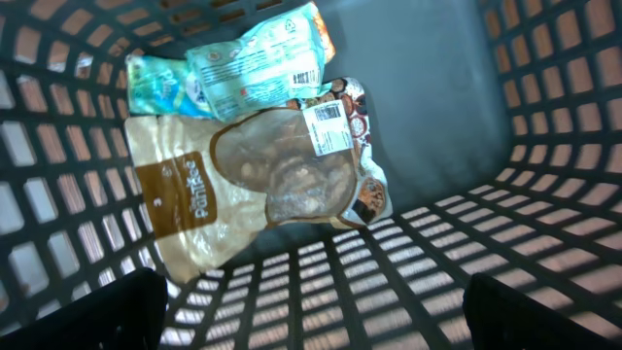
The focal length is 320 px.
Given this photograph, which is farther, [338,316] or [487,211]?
[487,211]

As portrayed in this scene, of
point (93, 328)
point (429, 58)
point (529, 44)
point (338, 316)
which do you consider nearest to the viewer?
point (93, 328)

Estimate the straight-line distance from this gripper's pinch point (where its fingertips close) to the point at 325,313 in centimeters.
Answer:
12.6

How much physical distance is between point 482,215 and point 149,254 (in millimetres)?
285

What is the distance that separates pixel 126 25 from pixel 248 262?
23.7cm

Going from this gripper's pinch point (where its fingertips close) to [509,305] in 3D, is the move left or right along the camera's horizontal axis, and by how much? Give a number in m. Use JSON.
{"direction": "right", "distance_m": 0.048}

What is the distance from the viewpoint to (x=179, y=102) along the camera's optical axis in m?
0.287

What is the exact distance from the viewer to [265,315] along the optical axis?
0.226 metres

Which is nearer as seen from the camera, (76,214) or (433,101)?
(76,214)

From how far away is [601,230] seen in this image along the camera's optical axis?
0.193 meters

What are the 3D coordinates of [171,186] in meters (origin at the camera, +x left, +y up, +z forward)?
(0.129, -0.009, 0.287)

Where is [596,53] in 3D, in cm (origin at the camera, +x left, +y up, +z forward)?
(-19.3, 8.3, 21.2)

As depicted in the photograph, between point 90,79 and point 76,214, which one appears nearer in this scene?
point 76,214

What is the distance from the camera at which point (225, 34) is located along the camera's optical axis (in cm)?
30.5

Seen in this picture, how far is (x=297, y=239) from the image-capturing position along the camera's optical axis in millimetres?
333

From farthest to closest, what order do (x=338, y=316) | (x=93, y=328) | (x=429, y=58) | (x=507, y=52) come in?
(x=429, y=58) > (x=507, y=52) > (x=338, y=316) > (x=93, y=328)

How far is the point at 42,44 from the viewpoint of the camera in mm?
206

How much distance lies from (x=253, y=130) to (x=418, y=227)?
175mm

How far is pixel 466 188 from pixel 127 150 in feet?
1.089

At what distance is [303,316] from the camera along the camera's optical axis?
212 mm

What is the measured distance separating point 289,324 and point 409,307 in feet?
0.259

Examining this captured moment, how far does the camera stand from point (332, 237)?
1.054 ft

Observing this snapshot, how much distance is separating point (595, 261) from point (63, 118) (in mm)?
346

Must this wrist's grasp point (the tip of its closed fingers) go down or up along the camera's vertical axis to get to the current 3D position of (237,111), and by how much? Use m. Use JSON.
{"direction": "up", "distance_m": 0.092}

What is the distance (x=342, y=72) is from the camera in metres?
0.324

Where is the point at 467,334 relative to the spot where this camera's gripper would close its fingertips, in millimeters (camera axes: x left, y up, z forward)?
(-78, -45, 60)

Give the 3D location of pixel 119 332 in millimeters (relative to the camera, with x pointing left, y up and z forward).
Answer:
(49, -39, 79)
